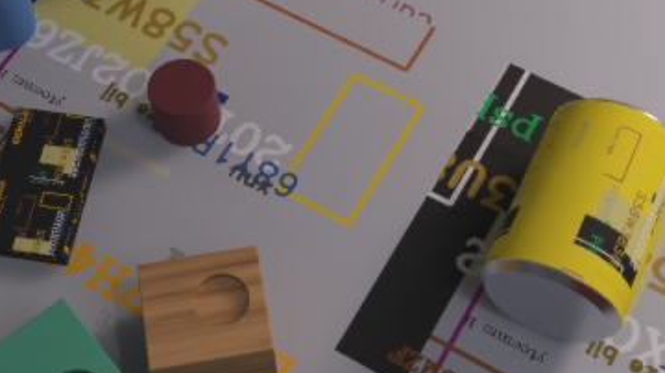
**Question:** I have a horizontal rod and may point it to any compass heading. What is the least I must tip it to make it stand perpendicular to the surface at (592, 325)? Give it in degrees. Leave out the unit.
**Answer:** 0

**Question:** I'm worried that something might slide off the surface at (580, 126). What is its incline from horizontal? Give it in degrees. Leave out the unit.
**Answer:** 35

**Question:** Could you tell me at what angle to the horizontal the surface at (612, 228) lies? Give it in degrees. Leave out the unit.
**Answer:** 21

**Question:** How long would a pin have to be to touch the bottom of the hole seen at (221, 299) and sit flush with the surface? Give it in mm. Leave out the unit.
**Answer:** 5

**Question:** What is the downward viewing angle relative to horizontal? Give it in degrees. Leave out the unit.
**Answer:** 63

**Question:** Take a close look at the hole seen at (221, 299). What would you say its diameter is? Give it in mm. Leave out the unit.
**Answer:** 28

